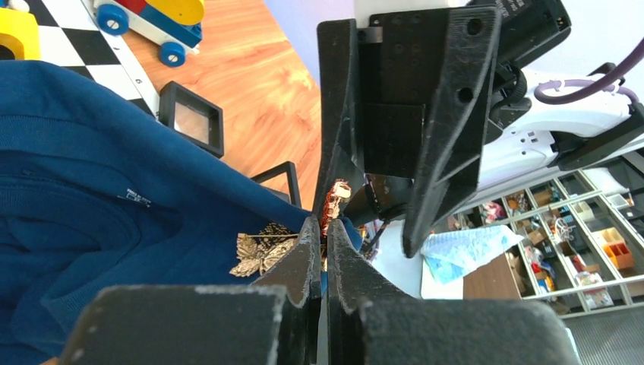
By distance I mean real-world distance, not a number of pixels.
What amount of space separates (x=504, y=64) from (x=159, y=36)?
1.131 ft

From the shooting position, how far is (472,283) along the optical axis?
3581 mm

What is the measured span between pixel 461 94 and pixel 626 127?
14.22 inches

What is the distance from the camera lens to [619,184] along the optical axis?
4.400 m

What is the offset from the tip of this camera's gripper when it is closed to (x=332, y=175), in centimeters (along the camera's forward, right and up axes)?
(2.2, 0.4, 2.3)

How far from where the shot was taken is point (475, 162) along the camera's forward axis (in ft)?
0.616

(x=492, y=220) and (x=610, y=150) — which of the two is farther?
(x=492, y=220)

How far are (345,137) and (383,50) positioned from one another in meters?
0.056

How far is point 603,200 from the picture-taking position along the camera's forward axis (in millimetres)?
4331

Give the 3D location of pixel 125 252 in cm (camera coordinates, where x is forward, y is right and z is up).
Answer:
(22.9, -14.2, -4.7)

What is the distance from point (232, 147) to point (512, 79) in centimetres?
31.3

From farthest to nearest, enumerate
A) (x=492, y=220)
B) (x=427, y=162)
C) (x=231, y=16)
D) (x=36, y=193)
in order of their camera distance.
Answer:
1. (x=492, y=220)
2. (x=231, y=16)
3. (x=36, y=193)
4. (x=427, y=162)

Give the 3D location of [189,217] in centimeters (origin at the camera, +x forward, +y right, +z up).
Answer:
(23.1, -9.8, -2.2)

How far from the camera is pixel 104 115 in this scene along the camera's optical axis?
0.640 ft

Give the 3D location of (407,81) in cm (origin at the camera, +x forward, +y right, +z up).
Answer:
(19.2, 4.6, 6.1)

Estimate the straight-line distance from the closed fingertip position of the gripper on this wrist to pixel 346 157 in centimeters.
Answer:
5.2

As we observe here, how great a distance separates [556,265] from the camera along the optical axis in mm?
4264

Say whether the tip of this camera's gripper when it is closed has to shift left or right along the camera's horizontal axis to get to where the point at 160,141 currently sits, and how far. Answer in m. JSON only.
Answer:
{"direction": "left", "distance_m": 0.098}

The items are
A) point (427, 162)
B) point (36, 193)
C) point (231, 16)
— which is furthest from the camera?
point (231, 16)

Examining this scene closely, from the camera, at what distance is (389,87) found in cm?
19.8

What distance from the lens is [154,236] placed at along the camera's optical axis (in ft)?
0.777

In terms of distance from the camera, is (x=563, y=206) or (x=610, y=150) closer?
(x=610, y=150)

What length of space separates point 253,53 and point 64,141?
403 millimetres

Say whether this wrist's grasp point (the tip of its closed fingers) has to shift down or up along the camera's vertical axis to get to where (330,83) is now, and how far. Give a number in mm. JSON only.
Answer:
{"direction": "up", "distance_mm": 75}

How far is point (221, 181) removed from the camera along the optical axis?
7.48 inches

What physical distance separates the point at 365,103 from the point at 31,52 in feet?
0.802

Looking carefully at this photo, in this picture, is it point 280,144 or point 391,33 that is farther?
point 280,144
